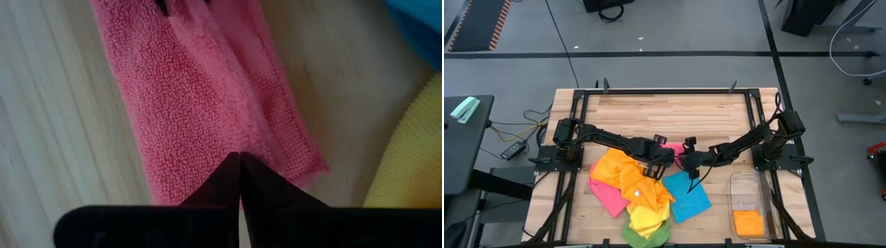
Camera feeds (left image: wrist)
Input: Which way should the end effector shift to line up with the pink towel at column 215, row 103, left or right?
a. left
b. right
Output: a
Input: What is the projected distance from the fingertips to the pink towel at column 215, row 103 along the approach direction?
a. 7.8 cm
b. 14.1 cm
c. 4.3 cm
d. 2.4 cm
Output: d
